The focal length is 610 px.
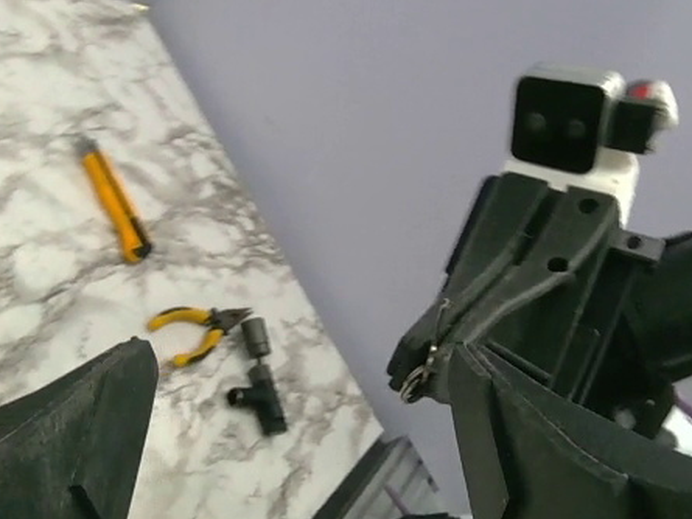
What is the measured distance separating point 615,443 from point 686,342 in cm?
25.0

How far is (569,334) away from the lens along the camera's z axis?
0.761 ft

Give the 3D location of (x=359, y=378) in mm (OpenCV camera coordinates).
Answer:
(20, 170, 869)

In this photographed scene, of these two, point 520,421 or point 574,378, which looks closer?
point 520,421

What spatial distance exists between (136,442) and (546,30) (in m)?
0.73

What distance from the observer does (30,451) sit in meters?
0.09

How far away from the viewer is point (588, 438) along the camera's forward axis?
86 millimetres

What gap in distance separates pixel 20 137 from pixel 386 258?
46.7 centimetres

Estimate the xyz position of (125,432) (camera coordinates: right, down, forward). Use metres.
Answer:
(-0.046, 0.036, 0.125)

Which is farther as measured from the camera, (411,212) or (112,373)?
(411,212)

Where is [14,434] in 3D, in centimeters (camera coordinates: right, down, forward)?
(-4.8, 2.5, 8.5)

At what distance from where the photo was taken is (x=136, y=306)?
578mm

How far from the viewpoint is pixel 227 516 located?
0.54m

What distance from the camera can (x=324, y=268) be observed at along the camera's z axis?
87.6cm

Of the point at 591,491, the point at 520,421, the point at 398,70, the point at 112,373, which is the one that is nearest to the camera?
the point at 591,491

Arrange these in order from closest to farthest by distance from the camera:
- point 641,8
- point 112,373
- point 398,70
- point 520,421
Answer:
point 520,421
point 112,373
point 641,8
point 398,70

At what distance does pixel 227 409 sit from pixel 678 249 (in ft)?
1.46

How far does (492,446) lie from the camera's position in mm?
113

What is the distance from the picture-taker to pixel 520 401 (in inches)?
4.02

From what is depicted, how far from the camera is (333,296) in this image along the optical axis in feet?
2.88

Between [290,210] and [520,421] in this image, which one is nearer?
[520,421]

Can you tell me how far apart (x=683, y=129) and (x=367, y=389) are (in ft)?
1.68

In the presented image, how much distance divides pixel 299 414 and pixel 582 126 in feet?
1.71
